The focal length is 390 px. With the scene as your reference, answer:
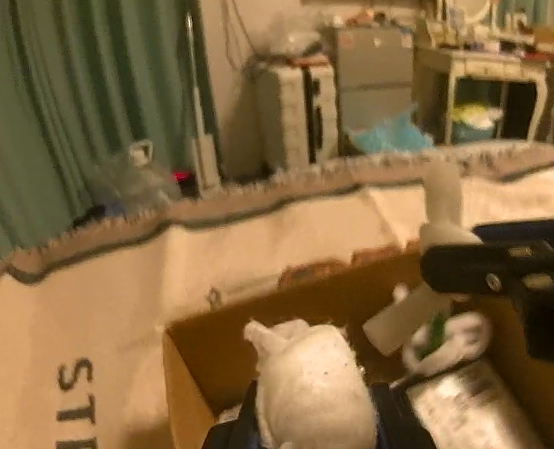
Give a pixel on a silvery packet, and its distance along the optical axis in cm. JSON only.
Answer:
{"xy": [477, 427], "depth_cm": 18.3}

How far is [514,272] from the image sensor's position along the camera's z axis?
0.304ft

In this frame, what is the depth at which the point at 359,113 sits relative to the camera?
1.726 meters

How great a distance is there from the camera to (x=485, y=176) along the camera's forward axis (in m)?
0.517

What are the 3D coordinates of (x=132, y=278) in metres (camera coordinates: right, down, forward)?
(-0.153, 0.053, 0.388)

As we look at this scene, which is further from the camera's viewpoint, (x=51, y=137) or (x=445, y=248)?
(x=51, y=137)

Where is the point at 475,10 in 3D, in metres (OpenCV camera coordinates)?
(1.124, -1.365, 1.862)

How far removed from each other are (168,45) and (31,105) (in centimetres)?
74.3

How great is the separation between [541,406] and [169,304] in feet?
1.029

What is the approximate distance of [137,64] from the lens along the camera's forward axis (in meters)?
1.759

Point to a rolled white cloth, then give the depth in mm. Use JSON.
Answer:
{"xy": [320, 427], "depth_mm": 77}

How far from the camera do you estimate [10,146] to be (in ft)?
4.418

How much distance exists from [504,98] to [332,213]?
2.304 m

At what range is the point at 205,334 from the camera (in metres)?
0.226

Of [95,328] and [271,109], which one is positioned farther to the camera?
[271,109]

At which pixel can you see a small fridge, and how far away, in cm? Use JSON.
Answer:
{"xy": [376, 70], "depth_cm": 165.3}

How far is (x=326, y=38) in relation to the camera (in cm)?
159.7

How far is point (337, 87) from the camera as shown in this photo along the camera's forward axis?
166.0cm

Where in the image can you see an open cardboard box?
(194, 377)

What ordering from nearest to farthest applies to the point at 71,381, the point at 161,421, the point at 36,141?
the point at 161,421
the point at 71,381
the point at 36,141

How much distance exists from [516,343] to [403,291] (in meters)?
0.086
